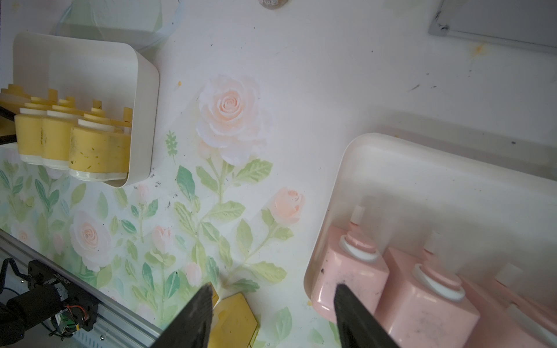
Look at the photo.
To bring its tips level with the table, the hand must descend 6.6 inches.
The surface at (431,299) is 3.2 inches above the table.
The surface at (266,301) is 0.0 inches above the table.
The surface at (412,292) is 3.1 inches above the table.
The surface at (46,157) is 3.5 inches above the table.
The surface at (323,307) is 3.2 inches above the table.
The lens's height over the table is 10.0 inches.
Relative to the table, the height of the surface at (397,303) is 3.0 inches.
